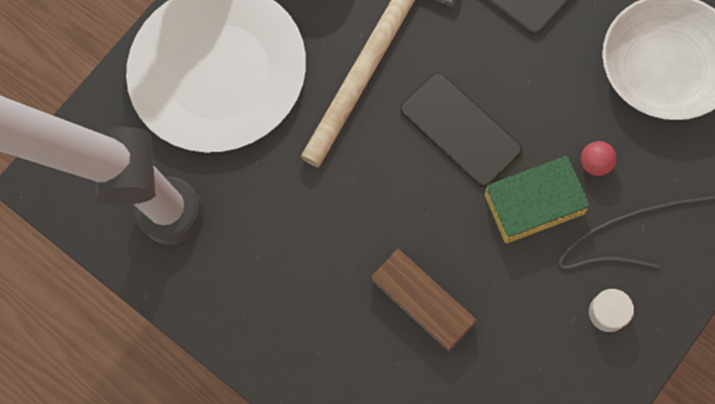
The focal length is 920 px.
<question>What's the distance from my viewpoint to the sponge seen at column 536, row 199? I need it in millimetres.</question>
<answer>1026 mm</answer>
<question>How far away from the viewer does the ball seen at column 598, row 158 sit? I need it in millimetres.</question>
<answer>1031 mm</answer>
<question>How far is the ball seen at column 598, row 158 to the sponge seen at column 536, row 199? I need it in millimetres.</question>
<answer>83 mm</answer>
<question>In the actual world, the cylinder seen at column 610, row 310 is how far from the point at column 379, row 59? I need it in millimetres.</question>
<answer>397 mm</answer>
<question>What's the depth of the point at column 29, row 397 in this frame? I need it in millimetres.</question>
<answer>1685 mm</answer>
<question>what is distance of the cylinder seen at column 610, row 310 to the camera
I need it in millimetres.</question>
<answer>992 mm</answer>
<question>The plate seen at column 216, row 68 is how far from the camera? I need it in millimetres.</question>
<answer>1132 mm</answer>
